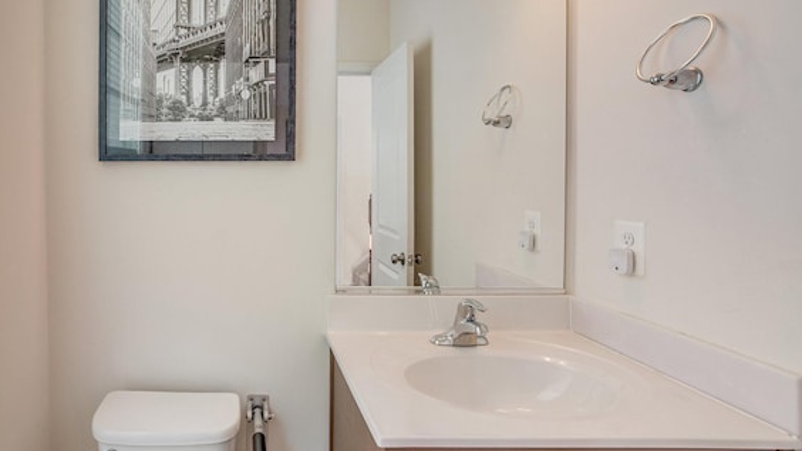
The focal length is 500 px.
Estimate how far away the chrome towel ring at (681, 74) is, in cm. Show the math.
Endpoints: (697, 13), (672, 90)
Actual size ≈ 15.8 cm
Apparent size = √((697 − 672)² + (90 − 13)²) = 81 px
Distance = focal length × actual size ÷ apparent size = 500 × 15.8 ÷ 81 = 97.5 cm
